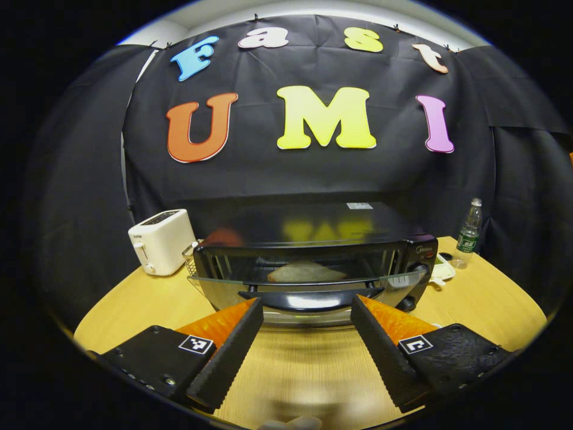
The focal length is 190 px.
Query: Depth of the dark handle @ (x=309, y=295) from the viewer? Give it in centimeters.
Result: 14.9 centimeters.
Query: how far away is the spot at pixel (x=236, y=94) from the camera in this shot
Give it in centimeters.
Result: 52.6 centimeters.
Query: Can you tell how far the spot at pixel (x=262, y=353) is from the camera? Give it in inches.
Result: 8.7 inches.
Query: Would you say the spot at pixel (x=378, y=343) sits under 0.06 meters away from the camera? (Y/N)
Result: N.
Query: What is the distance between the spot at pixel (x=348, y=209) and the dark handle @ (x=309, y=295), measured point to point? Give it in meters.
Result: 0.220 meters.
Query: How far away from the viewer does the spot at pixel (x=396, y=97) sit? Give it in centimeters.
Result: 48.9 centimeters.
